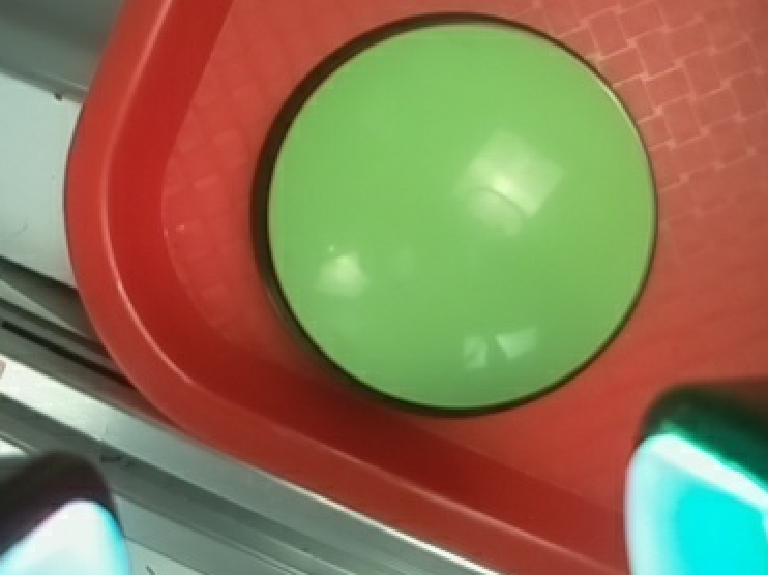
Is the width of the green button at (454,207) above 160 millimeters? no
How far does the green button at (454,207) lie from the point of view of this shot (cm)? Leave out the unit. 12.1
